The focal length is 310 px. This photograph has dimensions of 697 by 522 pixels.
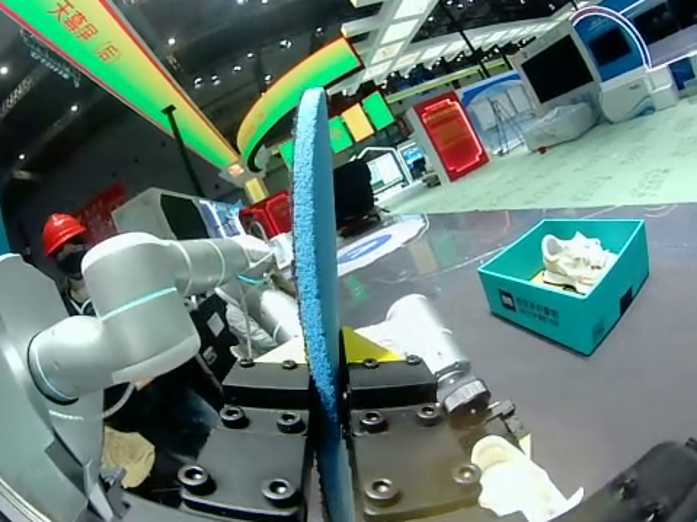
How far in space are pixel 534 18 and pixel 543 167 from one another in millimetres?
7101

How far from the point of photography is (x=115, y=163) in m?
5.711

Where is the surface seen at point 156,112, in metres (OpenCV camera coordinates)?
(-4.439, -3.300, 5.490)

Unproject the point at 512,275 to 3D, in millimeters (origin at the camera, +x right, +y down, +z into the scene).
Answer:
(470, 55, 795)

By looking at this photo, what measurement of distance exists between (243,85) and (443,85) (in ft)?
19.222

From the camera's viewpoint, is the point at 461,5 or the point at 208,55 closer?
the point at 208,55

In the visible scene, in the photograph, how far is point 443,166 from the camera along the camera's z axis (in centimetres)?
755.5

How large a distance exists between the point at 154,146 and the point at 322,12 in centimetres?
540.0

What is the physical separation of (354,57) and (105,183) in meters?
6.948

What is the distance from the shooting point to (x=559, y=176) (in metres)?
3.755

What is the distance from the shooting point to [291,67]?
21.594 feet

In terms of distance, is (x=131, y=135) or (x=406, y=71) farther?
(x=406, y=71)

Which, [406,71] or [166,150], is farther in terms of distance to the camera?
[406,71]

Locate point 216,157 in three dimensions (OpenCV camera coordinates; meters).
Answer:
(-3.575, -2.724, 7.429)

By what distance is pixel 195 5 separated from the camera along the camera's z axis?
374.7 centimetres

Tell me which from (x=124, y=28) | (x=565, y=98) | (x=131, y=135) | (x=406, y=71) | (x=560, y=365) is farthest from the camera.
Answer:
(x=406, y=71)

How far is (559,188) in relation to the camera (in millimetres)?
3413

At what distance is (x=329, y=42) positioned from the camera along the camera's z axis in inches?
251.57

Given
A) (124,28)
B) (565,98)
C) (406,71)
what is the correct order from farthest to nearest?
(406,71)
(565,98)
(124,28)

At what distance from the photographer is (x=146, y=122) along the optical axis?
6108mm

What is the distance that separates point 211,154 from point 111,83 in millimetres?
3564

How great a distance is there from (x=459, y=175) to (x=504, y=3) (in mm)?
6266

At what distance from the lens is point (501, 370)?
1.898ft
